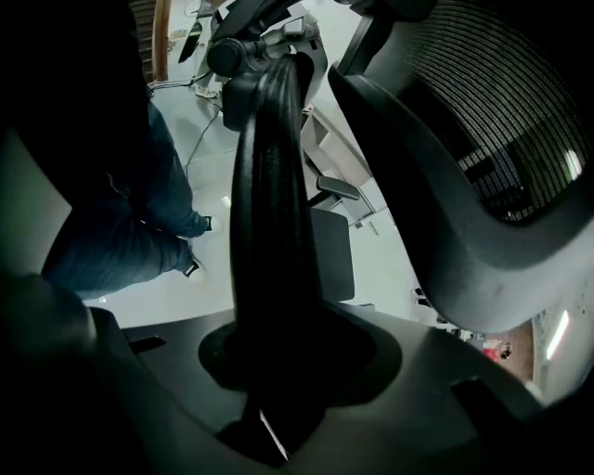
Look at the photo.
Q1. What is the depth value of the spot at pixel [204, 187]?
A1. From where the picture was taken, the spot at pixel [204, 187] is about 97.0 cm away.

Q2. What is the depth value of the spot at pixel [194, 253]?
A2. From where the picture was taken, the spot at pixel [194, 253] is about 80.2 cm away.

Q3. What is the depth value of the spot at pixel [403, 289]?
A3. From where the picture was taken, the spot at pixel [403, 289] is about 155.5 cm away.

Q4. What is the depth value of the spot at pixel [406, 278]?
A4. From where the picture was taken, the spot at pixel [406, 278] is about 163.5 cm away.

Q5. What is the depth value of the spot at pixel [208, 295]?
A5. From where the picture was taken, the spot at pixel [208, 295] is about 75.9 cm away.

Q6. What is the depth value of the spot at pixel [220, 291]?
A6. From where the picture was taken, the spot at pixel [220, 291] is about 80.1 cm away.

